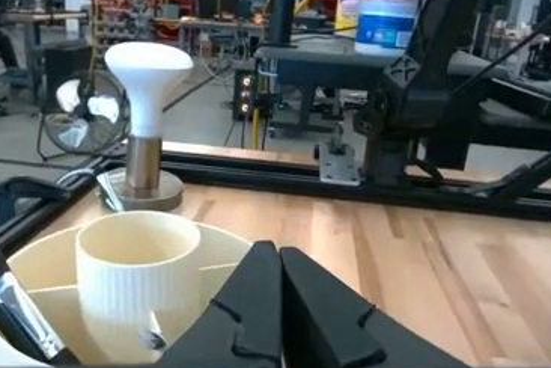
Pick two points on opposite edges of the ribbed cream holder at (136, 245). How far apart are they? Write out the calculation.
Actual span ≈ 5.7 cm
Edges: (81, 290), (199, 283)
Span in pixels = √((199 - 81)² + (290 - 283)²) = 118 px
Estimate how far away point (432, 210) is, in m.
0.602
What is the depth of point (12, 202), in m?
0.519
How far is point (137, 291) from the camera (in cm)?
22.4
